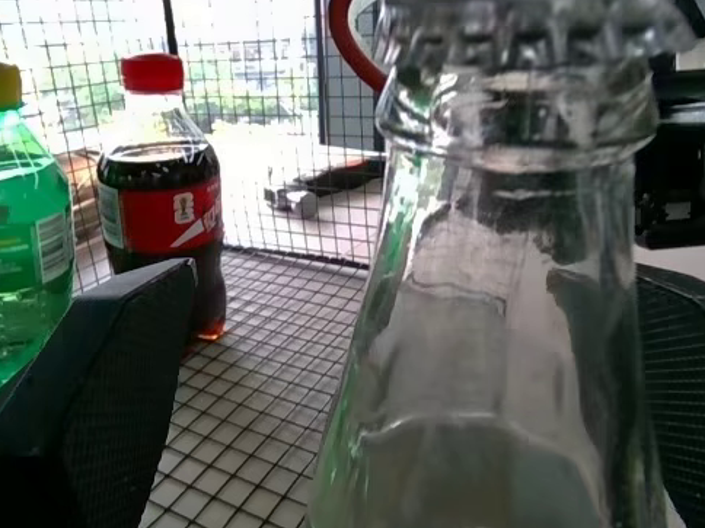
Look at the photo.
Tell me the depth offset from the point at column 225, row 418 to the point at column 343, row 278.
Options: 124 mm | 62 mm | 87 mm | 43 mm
124 mm
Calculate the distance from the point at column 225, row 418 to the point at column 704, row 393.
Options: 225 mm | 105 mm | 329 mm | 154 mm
225 mm
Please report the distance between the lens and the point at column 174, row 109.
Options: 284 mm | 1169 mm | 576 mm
284 mm
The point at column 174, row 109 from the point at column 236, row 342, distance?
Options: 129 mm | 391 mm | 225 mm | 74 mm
129 mm
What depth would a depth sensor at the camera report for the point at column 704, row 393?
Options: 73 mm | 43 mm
73 mm
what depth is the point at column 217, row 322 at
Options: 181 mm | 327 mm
327 mm
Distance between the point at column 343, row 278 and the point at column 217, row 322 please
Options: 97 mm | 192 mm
97 mm
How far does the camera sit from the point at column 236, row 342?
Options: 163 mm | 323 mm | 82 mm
323 mm
